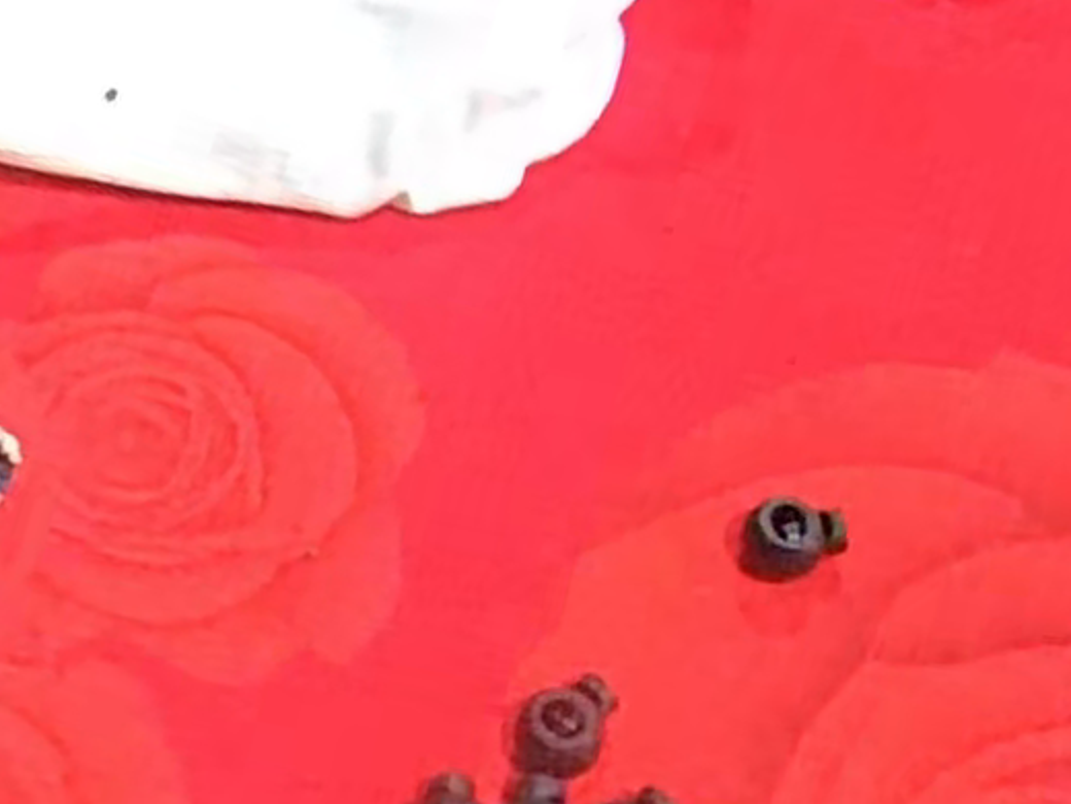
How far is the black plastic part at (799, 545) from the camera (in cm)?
29.0
